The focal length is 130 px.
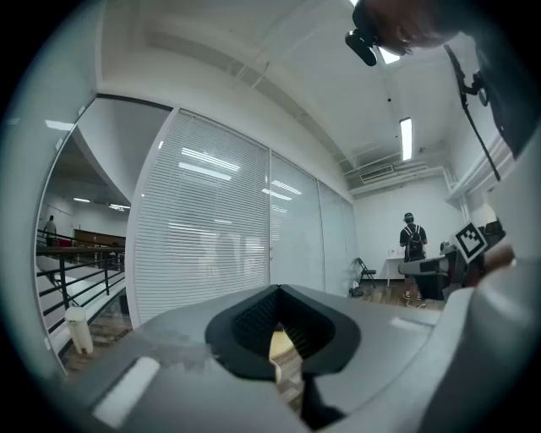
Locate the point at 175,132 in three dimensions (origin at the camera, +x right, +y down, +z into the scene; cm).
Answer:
(-88.1, -76.7, 86.5)

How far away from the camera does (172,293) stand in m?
0.713

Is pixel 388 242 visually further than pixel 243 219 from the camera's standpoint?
Yes

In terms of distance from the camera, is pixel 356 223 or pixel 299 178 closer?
pixel 299 178

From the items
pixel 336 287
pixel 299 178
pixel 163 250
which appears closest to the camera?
pixel 163 250

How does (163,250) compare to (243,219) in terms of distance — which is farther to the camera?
(243,219)

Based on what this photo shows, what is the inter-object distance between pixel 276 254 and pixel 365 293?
322.9 centimetres

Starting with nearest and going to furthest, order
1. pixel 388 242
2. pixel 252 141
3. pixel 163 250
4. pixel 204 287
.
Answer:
pixel 163 250 → pixel 204 287 → pixel 252 141 → pixel 388 242

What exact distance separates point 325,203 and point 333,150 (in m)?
1.747

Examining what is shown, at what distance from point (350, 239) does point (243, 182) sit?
3.225m

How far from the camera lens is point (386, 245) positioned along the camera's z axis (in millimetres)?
3143

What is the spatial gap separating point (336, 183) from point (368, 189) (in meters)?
1.433

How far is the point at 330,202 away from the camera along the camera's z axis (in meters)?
2.549

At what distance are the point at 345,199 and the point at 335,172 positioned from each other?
0.802 metres

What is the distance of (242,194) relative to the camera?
48.76 inches

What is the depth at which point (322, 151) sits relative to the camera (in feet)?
9.295

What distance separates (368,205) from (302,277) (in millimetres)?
3625

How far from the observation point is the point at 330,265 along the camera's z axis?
217.3cm

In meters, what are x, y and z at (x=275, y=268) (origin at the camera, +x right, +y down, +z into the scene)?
(0.029, 0.571, 1.340)

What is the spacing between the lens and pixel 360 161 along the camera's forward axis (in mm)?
3184

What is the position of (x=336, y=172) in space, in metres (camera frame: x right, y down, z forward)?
(1.794, -1.221, 3.240)

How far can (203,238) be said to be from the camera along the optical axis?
94.5cm

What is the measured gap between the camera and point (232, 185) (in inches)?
46.53
